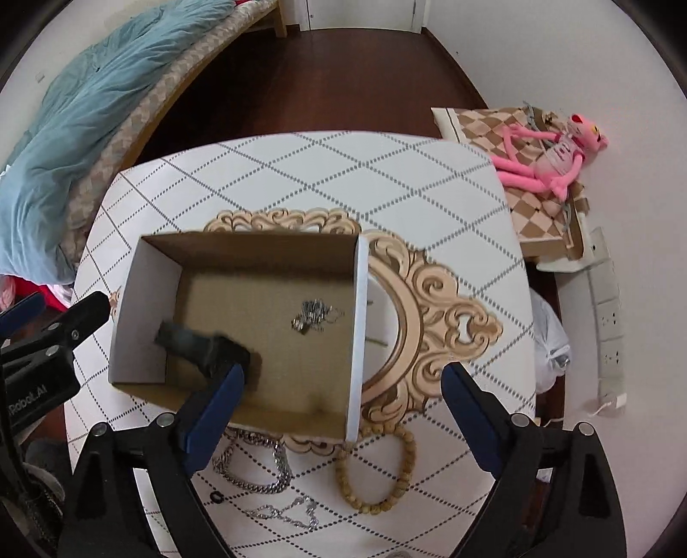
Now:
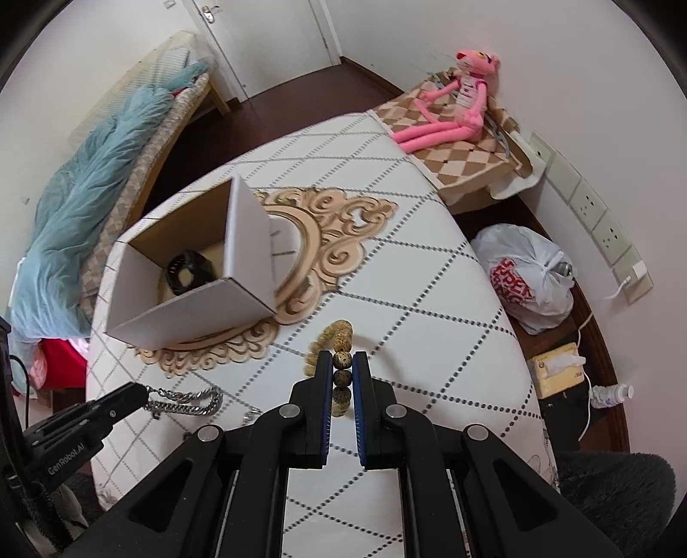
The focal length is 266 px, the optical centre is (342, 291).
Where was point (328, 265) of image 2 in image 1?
[421, 379]
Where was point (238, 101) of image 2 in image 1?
[299, 28]
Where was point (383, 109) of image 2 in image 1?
[466, 116]
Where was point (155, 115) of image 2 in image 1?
[209, 19]
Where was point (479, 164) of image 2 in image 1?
[539, 229]
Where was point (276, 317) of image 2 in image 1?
hidden
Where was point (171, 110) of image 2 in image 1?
[229, 18]
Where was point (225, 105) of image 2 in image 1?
[283, 28]
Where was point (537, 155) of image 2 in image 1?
[592, 248]
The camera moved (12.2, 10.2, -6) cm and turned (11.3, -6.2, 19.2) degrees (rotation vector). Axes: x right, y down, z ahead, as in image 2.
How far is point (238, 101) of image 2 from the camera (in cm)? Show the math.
In image 1: (299, 28)
Lens distortion: too large to triangulate
Estimated depth ≈ 175.6 cm
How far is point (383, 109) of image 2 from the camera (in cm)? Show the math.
In image 1: (466, 116)
Lens distortion: too large to triangulate
Estimated depth ≈ 69.0 cm
